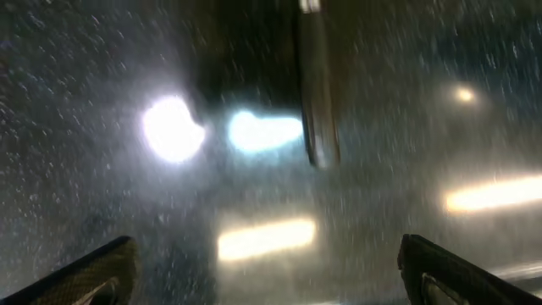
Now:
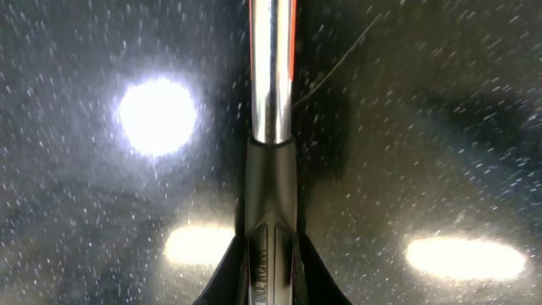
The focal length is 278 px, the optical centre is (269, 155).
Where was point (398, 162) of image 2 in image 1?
[384, 15]
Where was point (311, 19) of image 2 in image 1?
out of view
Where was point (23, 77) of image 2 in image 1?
[152, 16]
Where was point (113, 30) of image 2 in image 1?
out of view
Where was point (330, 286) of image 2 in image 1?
on the gripper
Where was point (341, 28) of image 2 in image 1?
out of view
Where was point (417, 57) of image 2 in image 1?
out of view
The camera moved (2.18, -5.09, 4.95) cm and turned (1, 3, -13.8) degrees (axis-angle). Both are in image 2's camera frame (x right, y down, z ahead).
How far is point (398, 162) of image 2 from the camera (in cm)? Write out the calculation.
In image 1: (384, 15)
Lens distortion: small
Without the rotation = (384, 15) rotated by (-1, -3, 13.8) degrees = (395, 53)
Disparity in y = 53 − 162 = -109 px
Pixels from centre = 53 − 155 = -102 px
Depth = (focal length × move down − pixels from centre × move ahead) ÷ disparity = (278 × (-5.09) − (-102) × 4.95) ÷ (-109) = (-1415.02 − (-504.9)) ÷ (-109) = -910.12 ÷ (-109) = 8.3 cm
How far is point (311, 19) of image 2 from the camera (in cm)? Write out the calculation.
In image 1: out of view, so can't triangulate
Estimated depth ≈ 6.6 cm
